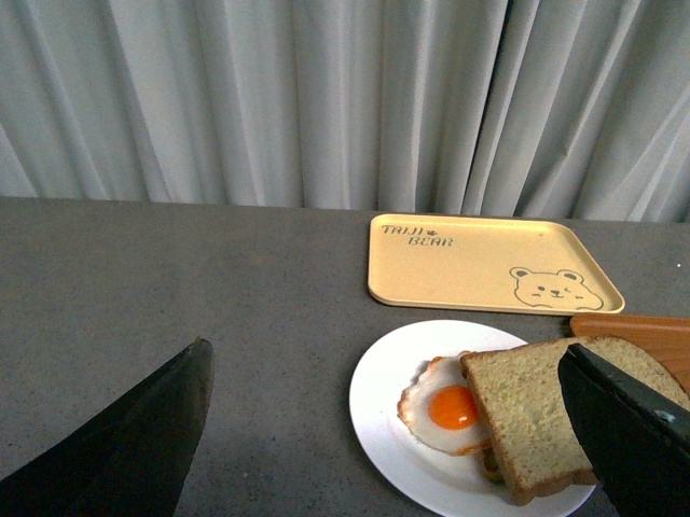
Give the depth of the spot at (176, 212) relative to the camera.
about 0.745 m
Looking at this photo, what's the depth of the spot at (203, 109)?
about 0.667 m
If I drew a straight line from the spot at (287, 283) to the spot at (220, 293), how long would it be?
about 0.083 m
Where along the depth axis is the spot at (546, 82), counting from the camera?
about 0.577 m
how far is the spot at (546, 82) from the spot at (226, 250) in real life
about 0.501 m
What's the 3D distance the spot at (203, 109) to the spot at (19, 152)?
about 0.328 m
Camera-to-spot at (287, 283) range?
about 0.550 m
